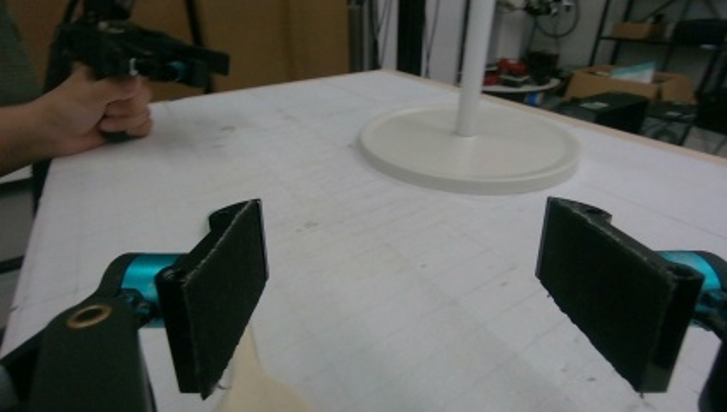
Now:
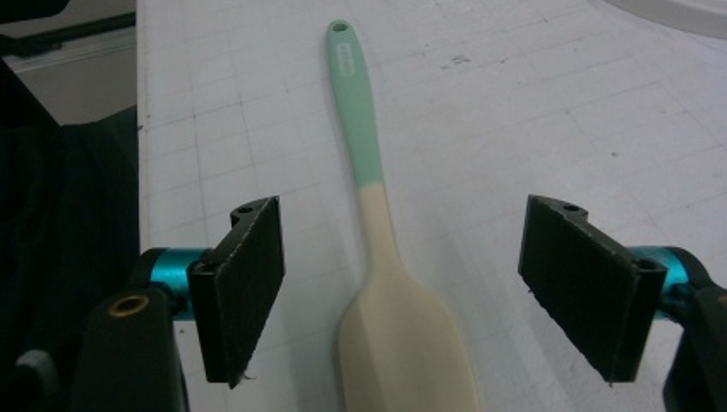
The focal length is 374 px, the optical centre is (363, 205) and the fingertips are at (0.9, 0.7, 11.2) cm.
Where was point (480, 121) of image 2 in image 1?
[326, 259]
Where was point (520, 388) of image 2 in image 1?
out of view
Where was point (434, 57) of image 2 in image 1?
[291, 225]
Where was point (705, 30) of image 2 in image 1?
[464, 190]
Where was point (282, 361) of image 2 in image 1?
out of view
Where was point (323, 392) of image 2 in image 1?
out of view
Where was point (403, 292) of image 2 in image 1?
[263, 391]
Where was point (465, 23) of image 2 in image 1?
[313, 203]
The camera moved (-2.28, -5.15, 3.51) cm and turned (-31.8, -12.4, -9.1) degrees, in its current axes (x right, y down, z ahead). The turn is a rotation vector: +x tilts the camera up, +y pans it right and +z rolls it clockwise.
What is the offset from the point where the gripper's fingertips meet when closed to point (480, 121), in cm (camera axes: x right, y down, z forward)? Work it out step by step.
Match in image 1: (326, 259)
Lens distortion: small
Corrected for the turn = (326, 259) rotated by (31.8, 12.4, 9.1) degrees = (419, 41)
Shift in y = 41 − 121 = -80 px
Pixels from centre = 41 − 205 = -164 px
Depth = (focal length × move down − pixels from centre × move ahead) ÷ shift = (374 × (-5.15) − (-164) × 3.51) ÷ (-80) = (-1926.1 − (-575.64)) ÷ (-80) = -1350.46 ÷ (-80) = 16.9 cm
Right of the camera = (x − centre x) × depth ÷ focal length = (480 − 363) × 16.9 ÷ 374 = 5.3 cm
Down from the camera = (y − centre y) × depth ÷ focal length = (121 − 205) × 16.9 ÷ 374 = -3.8 cm
From the fingertips = (right, down, depth) − fingertips = (5.3, -3.8, 16.9) − (0.9, 0.7, 11.2) = (4.4, -4.5, 5.7) cm
Would closing now pinch that exact spot? no
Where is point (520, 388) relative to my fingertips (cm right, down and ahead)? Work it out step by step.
Match in image 1: out of view, so can't triangulate
Depth by eye ≈ 11.8 cm
Right of the camera = (x − centre x) × depth ÷ focal length = (520 − 363) × 11.8 ÷ 374 = 5.0 cm
Down from the camera = (y − centre y) × depth ÷ focal length = (388 − 205) × 11.8 ÷ 374 = 5.8 cm
From the fingertips = (right, down, depth) − fingertips = (5.0, 5.8, 11.8) − (0.9, 0.7, 11.2) = (4.1, 5.1, 0.6) cm
Would closing now pinch that exact spot? no
